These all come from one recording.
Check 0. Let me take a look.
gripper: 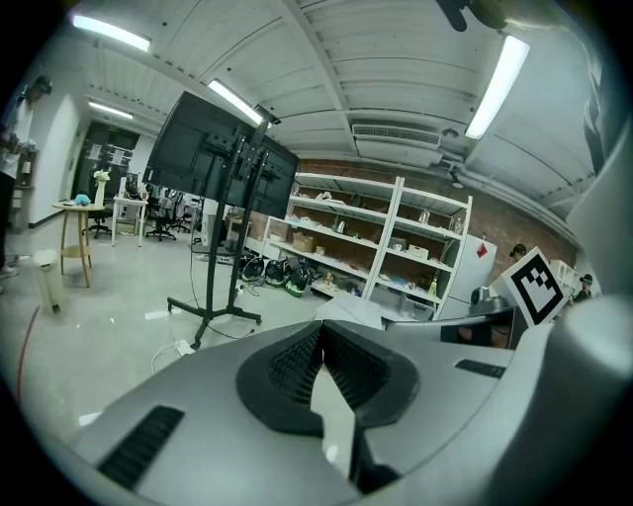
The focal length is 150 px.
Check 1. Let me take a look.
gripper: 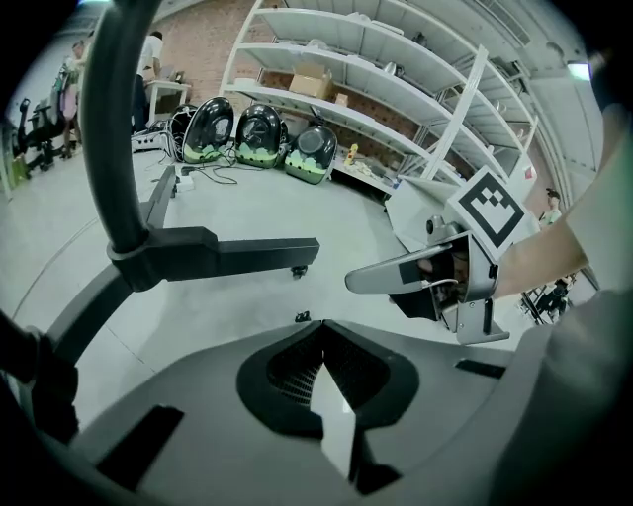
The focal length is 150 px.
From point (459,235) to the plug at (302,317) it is 0.3 m.
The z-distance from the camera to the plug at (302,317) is 0.3 m.
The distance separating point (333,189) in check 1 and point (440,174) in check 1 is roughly 1.3 m.
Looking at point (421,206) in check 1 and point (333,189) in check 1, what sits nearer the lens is point (421,206) in check 1.
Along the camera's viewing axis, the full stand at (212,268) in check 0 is 1.0 m out.
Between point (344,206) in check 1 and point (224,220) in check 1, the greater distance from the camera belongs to point (344,206) in check 1.
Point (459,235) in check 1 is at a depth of 0.1 m.
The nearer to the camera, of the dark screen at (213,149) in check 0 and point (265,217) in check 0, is the dark screen at (213,149) in check 0.
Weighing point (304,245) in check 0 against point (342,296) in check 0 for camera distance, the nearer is point (342,296) in check 0.
